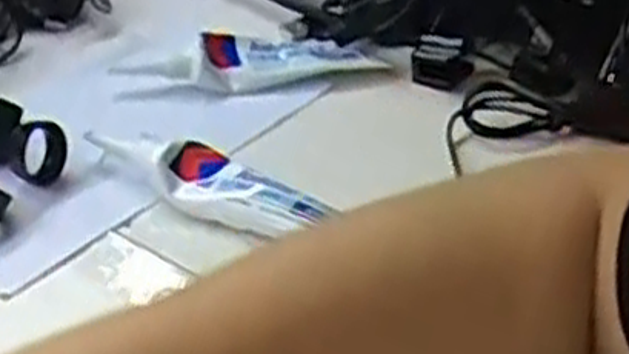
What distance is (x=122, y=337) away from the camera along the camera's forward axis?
25.5 cm

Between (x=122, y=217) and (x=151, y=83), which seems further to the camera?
(x=151, y=83)

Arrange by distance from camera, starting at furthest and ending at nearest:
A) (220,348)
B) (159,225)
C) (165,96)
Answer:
(165,96), (159,225), (220,348)

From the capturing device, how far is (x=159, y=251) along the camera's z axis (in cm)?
46.8

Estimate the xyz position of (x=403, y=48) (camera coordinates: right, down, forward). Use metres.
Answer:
(0.049, -0.071, 0.621)

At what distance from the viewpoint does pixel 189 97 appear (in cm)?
56.7

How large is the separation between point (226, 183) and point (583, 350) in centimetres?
21.2

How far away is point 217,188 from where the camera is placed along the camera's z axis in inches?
19.17

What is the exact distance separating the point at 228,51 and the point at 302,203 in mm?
146

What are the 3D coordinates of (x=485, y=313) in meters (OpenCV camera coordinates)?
(0.046, 0.037, 0.300)

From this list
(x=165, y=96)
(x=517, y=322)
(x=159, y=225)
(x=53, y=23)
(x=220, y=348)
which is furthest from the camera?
(x=53, y=23)

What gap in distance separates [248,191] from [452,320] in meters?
0.198

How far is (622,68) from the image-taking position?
24.05 inches

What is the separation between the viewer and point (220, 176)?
0.493 meters

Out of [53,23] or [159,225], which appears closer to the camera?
[159,225]

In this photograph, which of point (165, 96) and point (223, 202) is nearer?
point (223, 202)

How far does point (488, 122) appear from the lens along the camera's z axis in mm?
566

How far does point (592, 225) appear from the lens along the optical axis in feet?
1.021

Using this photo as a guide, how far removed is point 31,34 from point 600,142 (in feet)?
1.024

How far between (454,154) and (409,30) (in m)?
0.102

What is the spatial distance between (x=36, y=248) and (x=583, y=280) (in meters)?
0.243

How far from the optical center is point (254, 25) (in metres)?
0.680

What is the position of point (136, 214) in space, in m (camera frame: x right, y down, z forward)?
(-0.079, 0.017, 0.482)
